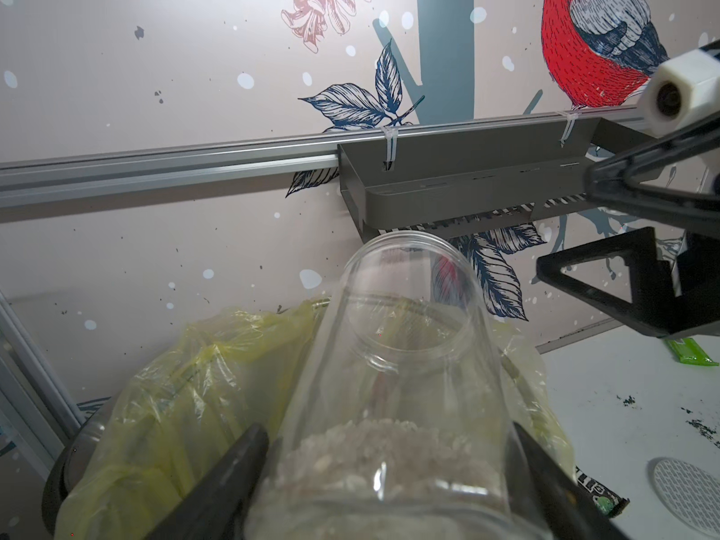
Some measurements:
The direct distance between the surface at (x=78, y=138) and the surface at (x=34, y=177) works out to 5.8 cm.
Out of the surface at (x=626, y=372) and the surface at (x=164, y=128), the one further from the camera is the surface at (x=626, y=372).
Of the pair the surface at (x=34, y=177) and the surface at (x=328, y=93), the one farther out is the surface at (x=328, y=93).
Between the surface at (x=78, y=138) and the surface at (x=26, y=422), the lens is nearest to the surface at (x=78, y=138).
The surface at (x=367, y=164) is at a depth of 37.1 cm.
